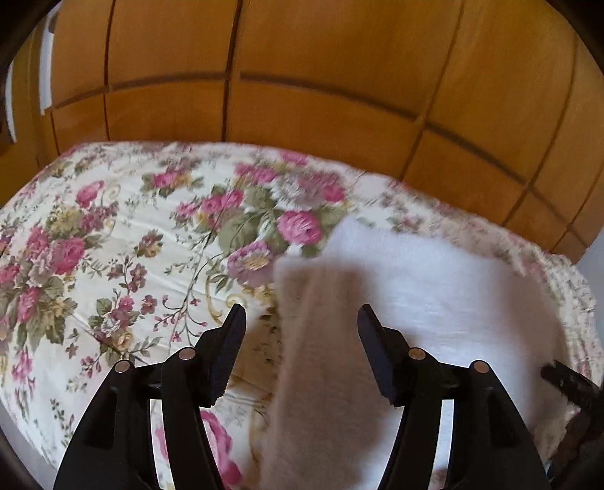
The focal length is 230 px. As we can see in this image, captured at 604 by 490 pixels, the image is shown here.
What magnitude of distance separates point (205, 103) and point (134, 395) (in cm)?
52.6

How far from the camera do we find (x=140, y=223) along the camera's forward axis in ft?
0.770

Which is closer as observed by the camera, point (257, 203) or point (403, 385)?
point (403, 385)

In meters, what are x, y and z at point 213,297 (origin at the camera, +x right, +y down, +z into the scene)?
(-0.080, 0.042, 0.199)

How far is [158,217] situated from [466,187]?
628mm

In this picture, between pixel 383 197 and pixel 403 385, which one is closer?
pixel 403 385

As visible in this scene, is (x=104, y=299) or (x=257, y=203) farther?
(x=257, y=203)

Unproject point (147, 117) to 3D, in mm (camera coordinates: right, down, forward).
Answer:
(-383, -333, 408)

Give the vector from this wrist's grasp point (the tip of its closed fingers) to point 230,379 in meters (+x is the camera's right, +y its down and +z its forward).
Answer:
(-0.053, 0.062, 0.020)

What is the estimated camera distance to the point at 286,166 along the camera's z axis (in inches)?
14.66

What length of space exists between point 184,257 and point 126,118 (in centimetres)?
52.6

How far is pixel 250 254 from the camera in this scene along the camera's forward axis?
24.2 centimetres

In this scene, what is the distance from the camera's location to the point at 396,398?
6.1cm

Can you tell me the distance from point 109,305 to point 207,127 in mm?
430

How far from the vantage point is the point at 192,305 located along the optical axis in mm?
188

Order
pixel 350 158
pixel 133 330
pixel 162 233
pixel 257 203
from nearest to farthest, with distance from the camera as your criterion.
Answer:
pixel 133 330, pixel 162 233, pixel 257 203, pixel 350 158

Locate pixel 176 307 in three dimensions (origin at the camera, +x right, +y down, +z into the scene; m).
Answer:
(-0.112, 0.050, 0.182)

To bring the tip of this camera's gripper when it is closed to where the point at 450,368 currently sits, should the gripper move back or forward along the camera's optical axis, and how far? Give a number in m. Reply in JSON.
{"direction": "back", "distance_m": 0.064}

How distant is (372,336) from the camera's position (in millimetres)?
94

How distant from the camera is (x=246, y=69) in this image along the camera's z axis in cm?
34.3

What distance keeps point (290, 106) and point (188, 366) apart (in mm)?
466

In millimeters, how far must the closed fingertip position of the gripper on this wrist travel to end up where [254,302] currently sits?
86

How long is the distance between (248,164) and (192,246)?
0.584 ft

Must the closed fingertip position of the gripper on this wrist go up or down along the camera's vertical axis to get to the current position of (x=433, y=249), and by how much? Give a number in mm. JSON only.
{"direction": "up", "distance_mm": 37}

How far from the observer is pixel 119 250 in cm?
20.3

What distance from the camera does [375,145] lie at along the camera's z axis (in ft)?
1.409

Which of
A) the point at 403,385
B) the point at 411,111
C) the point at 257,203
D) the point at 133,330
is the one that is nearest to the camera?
the point at 403,385
